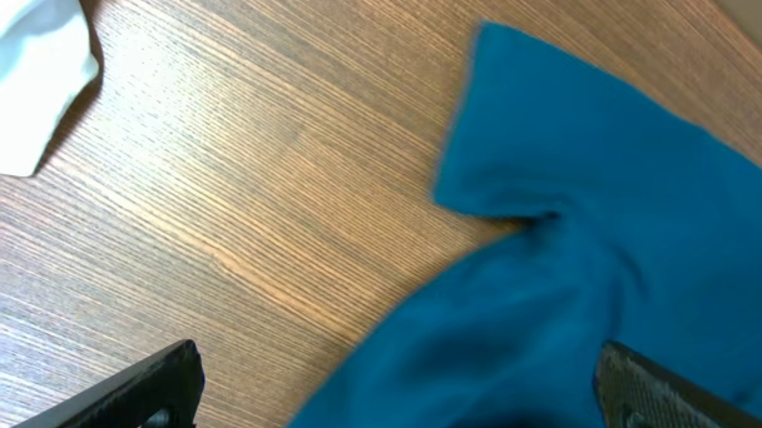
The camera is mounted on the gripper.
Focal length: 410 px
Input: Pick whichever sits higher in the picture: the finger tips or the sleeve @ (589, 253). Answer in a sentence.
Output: In the picture, the sleeve @ (589, 253) appears higher than the finger tips.
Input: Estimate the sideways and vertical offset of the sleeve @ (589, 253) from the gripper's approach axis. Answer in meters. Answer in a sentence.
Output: To line the gripper up with the sleeve @ (589, 253) in its own frame, it should move 0.136 m to the right and 0.080 m down.
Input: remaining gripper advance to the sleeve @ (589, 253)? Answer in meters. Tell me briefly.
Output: Around 0.181 m to go.
